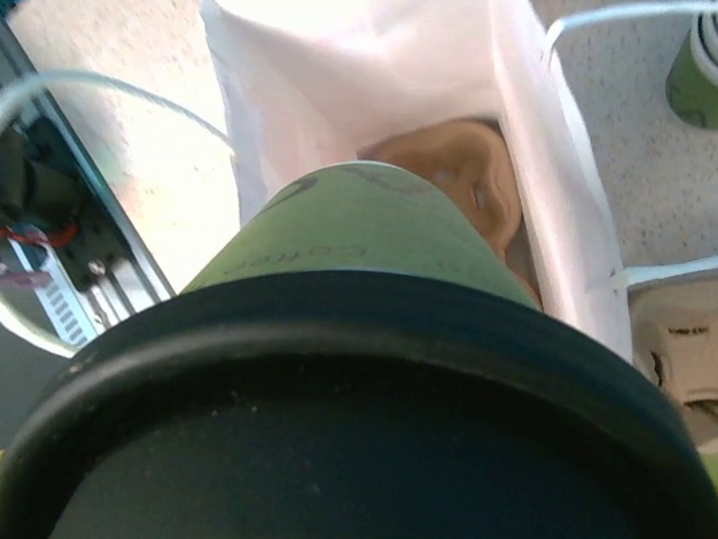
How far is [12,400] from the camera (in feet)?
1.780

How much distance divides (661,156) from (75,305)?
1.785 ft

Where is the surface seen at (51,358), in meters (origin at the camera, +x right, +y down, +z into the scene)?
(-0.348, 0.101, 0.577)

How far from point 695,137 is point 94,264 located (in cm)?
53.5

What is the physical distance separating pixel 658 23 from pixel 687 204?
14.3 cm

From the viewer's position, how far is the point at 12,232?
534 millimetres

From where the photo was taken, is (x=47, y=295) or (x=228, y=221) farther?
(x=47, y=295)

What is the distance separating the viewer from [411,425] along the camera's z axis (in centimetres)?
5.0

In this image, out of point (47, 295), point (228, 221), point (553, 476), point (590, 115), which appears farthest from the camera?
point (47, 295)

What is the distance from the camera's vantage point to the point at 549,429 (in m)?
0.052

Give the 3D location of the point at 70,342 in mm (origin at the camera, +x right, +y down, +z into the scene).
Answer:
(-291, 74, 514)

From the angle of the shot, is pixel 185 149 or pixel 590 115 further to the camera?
pixel 185 149

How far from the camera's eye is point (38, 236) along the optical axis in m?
0.529

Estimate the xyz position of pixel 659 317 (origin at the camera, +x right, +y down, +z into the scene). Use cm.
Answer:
(18.3, 2.9, 32.7)

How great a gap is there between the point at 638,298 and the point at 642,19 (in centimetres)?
23.6

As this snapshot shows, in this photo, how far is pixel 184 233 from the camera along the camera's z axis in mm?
496

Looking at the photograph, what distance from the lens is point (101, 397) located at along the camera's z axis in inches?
2.07

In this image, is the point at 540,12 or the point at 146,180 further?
the point at 146,180

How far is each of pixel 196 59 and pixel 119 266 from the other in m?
0.219

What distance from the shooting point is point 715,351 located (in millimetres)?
338

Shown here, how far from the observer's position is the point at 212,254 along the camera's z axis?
19.19 inches

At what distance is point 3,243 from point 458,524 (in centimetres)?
64.9

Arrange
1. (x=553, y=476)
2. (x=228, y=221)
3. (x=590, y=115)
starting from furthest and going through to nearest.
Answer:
(x=228, y=221), (x=590, y=115), (x=553, y=476)
